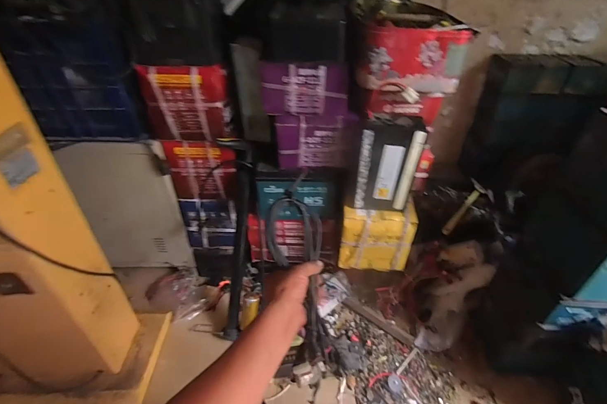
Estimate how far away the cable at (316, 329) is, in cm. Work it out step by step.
Opposite edges: (292, 191), (313, 394)
True span ≈ 35.7 cm
Apparent span = √((313 - 292)² + (394 - 191)²) = 204 px
Focal length ≈ 310 px
Depth = focal length × true span / apparent span = 310 × 35.7 / 204 = 54.2 cm
